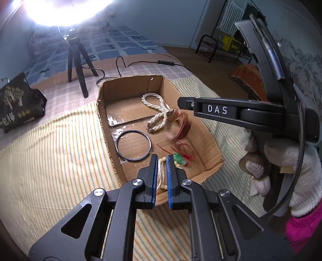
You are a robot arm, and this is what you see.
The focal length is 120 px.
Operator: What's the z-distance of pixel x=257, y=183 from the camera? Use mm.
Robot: About 99 millimeters from the camera.
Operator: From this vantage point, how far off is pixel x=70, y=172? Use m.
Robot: Roughly 0.180 meters.
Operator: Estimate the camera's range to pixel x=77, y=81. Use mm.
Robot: That's 332 millimeters.
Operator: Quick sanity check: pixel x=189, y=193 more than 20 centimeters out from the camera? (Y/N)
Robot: N
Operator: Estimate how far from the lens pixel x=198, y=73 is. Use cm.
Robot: Estimated at 126.3 centimeters.
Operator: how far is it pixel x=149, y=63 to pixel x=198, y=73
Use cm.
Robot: It's about 98.7 centimeters.
